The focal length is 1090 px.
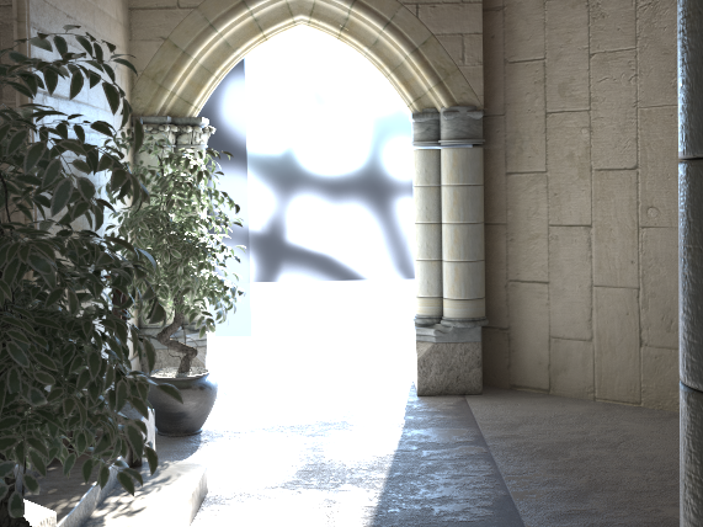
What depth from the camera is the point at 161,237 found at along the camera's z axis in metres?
5.41

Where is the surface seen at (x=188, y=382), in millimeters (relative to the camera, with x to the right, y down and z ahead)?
(-837, 613, 5683)

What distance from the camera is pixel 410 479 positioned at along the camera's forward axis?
4772 millimetres

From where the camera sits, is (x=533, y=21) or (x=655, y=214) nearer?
(x=655, y=214)

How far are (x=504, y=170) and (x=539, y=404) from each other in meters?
1.48

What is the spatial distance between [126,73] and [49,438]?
172 inches

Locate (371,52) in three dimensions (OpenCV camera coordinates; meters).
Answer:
(0.12, -1.31, 6.73)

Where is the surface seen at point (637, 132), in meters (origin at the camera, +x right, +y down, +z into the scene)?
(1.61, -0.74, 6.09)

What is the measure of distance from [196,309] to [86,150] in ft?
10.8

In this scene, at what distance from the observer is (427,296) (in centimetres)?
682

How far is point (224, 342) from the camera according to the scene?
9.31 metres

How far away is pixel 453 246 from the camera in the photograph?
261 inches

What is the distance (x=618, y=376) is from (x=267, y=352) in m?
3.26

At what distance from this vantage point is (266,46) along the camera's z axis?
843 cm

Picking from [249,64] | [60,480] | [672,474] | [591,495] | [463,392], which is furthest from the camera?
[249,64]

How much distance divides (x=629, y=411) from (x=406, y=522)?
2.34 m

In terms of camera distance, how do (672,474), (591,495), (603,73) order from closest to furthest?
1. (591,495)
2. (672,474)
3. (603,73)

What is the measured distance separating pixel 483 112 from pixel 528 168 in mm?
444

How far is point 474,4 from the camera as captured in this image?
21.5ft

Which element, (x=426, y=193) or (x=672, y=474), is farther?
(x=426, y=193)

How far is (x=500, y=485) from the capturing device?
4632mm

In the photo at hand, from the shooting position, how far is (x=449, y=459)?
5097 millimetres

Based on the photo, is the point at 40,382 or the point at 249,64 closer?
the point at 40,382
